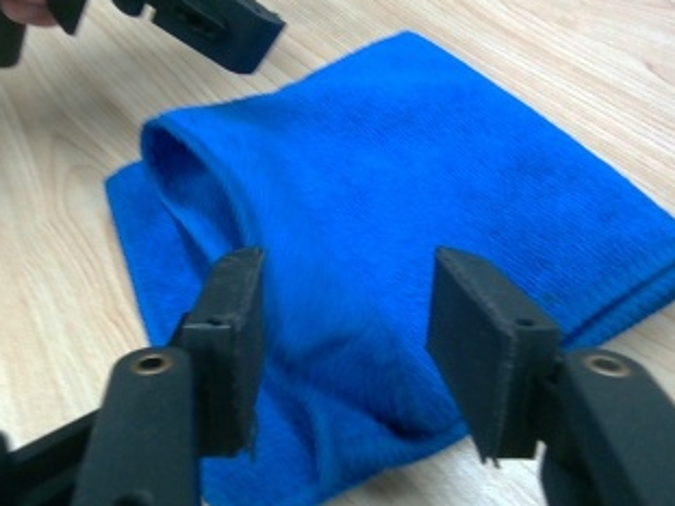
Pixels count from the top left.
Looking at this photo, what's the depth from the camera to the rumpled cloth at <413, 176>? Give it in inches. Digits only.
6.6
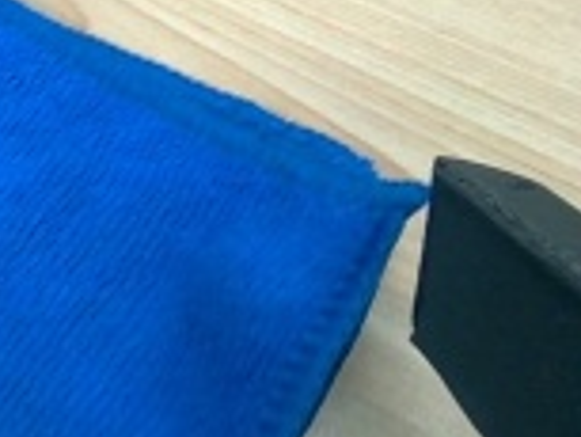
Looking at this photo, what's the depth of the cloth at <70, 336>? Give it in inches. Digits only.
4.8
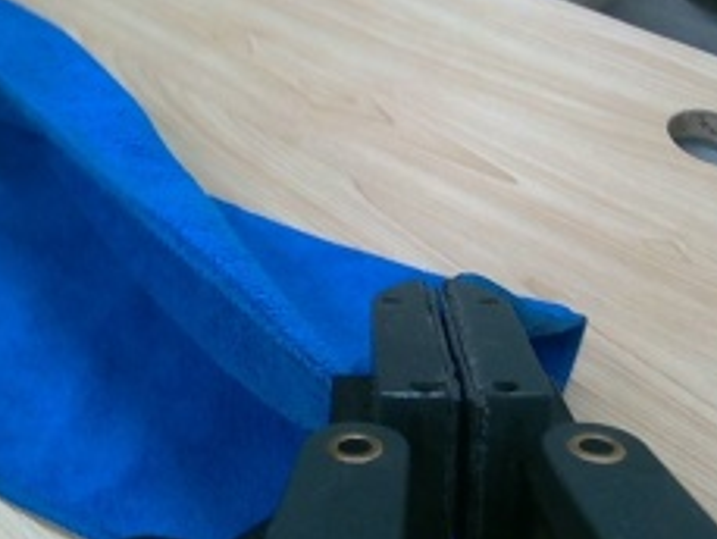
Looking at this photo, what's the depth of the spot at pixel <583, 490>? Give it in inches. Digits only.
2.4
